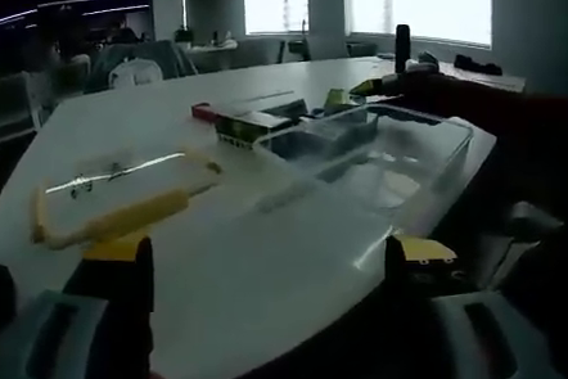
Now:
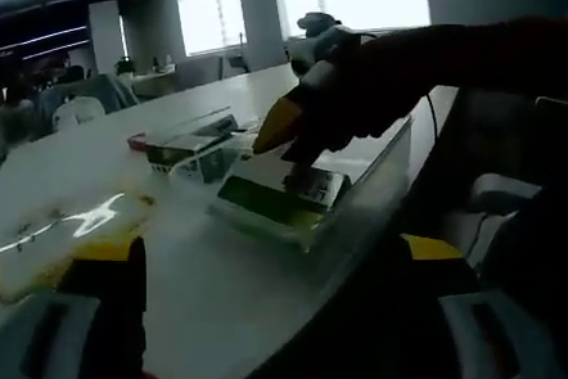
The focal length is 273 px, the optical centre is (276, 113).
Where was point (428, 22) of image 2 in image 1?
[489, 41]
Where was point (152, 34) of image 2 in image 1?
[214, 8]
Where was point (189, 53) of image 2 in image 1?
[249, 32]
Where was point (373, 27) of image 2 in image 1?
[436, 36]
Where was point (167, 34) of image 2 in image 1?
[230, 10]
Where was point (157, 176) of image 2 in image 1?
[224, 147]
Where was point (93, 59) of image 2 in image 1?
[151, 24]
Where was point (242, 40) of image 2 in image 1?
[304, 27]
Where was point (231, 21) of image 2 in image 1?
[296, 7]
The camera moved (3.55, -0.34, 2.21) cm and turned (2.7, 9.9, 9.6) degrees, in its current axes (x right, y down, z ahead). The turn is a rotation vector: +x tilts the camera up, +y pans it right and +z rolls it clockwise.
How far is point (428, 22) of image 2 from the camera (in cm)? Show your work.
In image 1: (489, 41)
Lens distortion: too large to triangulate
Estimated depth ~ 201.2 cm
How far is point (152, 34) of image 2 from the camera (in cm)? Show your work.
In image 1: (214, 8)
Lens distortion: too large to triangulate
Estimated depth ~ 518.4 cm
